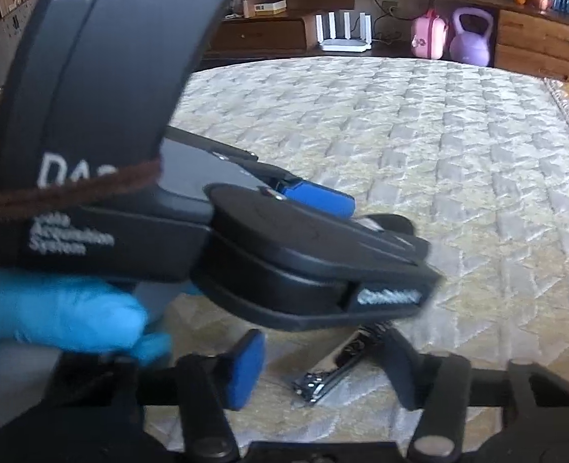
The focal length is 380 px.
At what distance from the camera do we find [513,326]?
15.6 cm

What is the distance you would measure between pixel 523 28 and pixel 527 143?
1.252 meters

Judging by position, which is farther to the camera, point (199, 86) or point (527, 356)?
point (199, 86)

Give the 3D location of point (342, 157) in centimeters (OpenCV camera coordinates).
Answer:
(4.5, -5.8, 28.8)

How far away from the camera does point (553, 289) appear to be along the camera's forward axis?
0.546 ft

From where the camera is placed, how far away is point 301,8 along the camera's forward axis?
1607mm

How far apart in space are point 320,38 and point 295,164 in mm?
1624

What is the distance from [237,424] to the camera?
14.5 centimetres

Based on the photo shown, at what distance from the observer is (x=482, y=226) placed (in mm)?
211

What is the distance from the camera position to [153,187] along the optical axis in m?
0.075

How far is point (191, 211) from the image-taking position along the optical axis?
8.1cm

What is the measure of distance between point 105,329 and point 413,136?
0.286m

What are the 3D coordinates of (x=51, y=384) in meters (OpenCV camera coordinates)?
(-0.059, 0.037, 0.075)

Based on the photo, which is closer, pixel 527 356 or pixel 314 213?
pixel 314 213

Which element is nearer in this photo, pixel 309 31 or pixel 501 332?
pixel 501 332

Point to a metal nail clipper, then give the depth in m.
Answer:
(333, 370), 0.150 m

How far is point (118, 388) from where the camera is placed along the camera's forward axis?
73mm
